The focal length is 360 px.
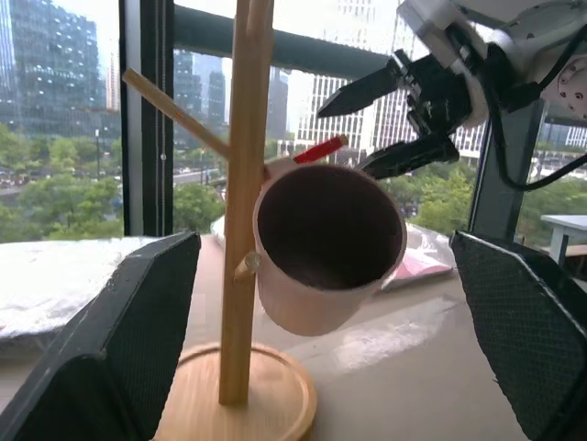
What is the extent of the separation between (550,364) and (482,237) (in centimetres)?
3.6

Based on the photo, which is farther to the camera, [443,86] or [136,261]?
[443,86]

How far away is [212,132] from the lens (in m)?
0.214

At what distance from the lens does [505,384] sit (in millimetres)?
73

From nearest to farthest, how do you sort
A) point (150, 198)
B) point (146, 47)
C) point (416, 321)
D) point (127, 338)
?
1. point (127, 338)
2. point (416, 321)
3. point (146, 47)
4. point (150, 198)

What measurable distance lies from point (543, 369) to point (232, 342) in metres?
0.216

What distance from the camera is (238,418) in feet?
0.788

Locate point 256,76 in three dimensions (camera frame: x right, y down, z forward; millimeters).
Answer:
(-22, -83, 204)

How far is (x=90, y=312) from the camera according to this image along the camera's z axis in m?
0.062

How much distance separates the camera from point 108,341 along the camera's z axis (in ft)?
0.187

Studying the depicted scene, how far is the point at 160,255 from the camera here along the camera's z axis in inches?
2.95

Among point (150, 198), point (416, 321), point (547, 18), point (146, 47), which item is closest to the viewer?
point (547, 18)

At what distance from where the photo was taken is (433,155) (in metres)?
0.277

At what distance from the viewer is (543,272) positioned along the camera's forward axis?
6.7 centimetres

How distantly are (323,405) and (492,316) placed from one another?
0.231m

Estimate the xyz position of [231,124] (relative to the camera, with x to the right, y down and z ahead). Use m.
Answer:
(-0.037, -0.058, 0.210)

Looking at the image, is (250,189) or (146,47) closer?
(250,189)

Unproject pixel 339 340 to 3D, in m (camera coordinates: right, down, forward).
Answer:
(0.045, 0.118, 0.367)

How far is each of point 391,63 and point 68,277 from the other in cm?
36.7

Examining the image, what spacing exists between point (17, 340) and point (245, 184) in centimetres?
25.1

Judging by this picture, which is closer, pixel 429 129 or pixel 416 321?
pixel 429 129

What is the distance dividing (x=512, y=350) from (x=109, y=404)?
74 millimetres

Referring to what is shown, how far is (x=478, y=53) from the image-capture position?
248 millimetres
